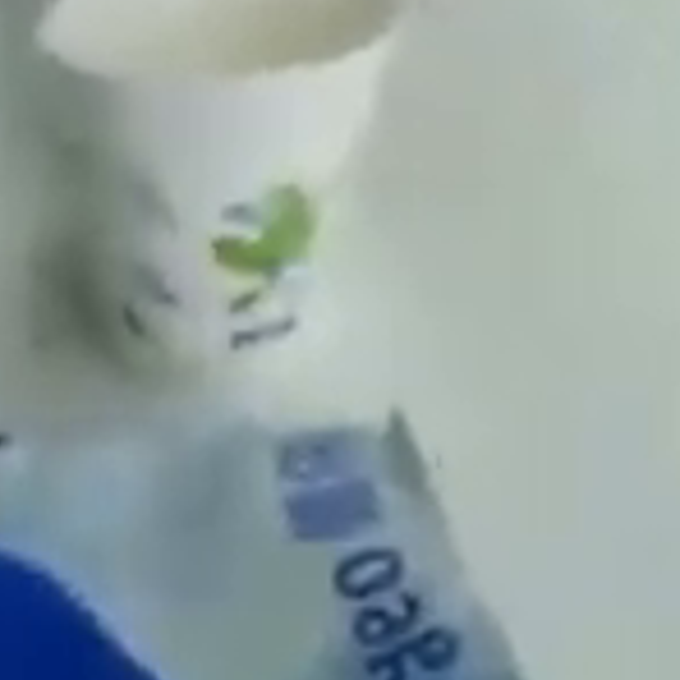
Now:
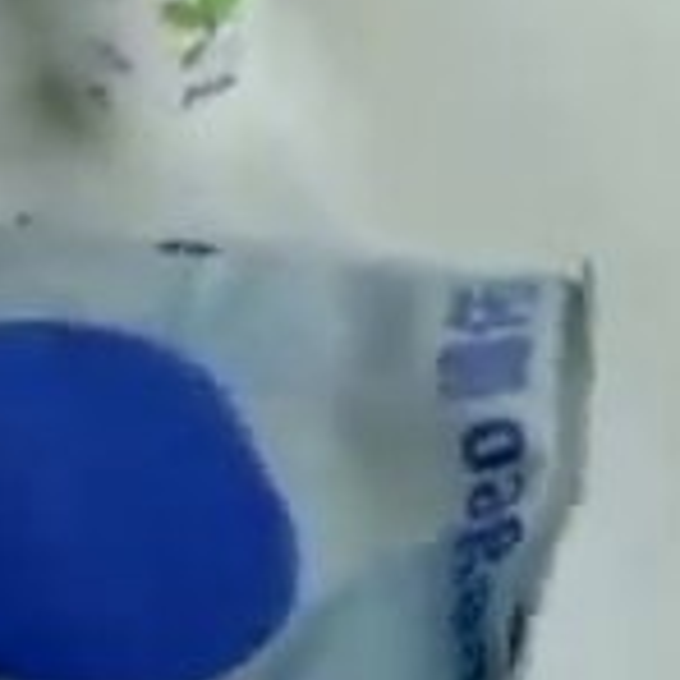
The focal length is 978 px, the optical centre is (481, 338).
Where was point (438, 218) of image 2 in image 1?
[513, 537]
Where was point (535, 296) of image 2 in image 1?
moved
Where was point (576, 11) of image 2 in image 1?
out of view
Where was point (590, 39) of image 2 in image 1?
out of view
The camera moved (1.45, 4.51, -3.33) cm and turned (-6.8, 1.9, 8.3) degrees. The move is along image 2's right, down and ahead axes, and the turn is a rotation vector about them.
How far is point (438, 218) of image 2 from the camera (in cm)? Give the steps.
Match in image 1: (513, 537)
Lens distortion: small
Corrected for the turn = (513, 537) rotated by (6.8, -1.9, -8.3) degrees = (500, 414)
Shift in y = 414 - 218 = 196 px
Pixels from centre = 414 - 338 = 76 px
Depth = (focal length × move down - pixels from centre × move ahead) / shift = (978 × 4.51 - 76 × (-3.33)) / 196 = (4410.78 - (-253.08)) / 196 = 4663.86 / 196 = 23.8 cm
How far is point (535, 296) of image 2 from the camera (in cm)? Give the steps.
Match in image 1: it moved, so can't triangulate
Depth by eye ≈ 19.3 cm
